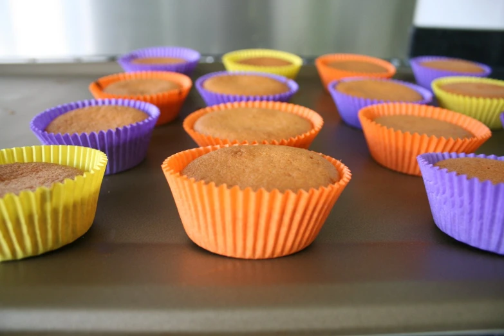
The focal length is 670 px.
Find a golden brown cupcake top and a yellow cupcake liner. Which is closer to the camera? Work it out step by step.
Golden brown cupcake top: at (263, 168), depth: about 28.3 cm
Yellow cupcake liner: at (263, 53), depth: about 56.0 cm
Compare the depths: 28.3 < 56.0
Closer: golden brown cupcake top
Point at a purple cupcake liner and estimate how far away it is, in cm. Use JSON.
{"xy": [108, 140], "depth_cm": 33.6}
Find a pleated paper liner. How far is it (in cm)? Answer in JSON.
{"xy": [249, 212], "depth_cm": 26.5}
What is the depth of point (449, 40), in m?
0.609
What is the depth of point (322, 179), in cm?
28.1
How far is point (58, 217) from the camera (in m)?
0.271
